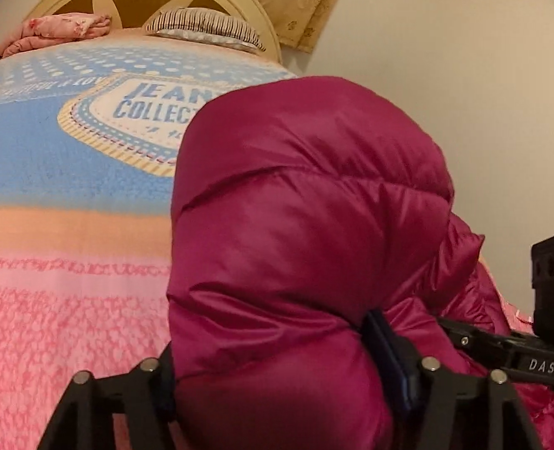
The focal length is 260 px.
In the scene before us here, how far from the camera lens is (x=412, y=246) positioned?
9.7cm

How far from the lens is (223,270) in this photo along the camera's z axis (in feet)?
0.247

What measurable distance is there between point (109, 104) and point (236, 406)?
0.363 metres

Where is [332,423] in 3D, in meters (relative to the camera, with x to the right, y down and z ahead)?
(0.017, 0.061, 0.060)

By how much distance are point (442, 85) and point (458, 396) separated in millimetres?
1598

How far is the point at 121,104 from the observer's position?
10.58 inches

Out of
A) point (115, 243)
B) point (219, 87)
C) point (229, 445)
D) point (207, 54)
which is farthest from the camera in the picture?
point (207, 54)

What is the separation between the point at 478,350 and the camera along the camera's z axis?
0.098 meters

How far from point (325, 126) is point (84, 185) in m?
0.183

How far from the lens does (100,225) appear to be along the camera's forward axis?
5.57 inches

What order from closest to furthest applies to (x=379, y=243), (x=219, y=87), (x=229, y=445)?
(x=229, y=445) < (x=379, y=243) < (x=219, y=87)

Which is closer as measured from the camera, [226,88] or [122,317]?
[122,317]

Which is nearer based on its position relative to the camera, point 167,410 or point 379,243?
point 167,410

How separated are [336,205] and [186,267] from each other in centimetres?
5.4

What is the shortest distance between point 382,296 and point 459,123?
1.419m

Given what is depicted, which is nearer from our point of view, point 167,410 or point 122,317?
point 167,410

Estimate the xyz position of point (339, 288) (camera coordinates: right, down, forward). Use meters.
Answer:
(0.021, 0.022, 0.084)

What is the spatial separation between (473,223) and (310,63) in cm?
147.4

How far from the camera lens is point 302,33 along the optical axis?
51.31 inches

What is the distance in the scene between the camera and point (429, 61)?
111.3cm

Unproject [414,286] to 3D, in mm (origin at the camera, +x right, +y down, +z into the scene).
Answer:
(65, 28, 107)

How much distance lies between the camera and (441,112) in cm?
111.2

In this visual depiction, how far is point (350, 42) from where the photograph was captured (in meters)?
1.476
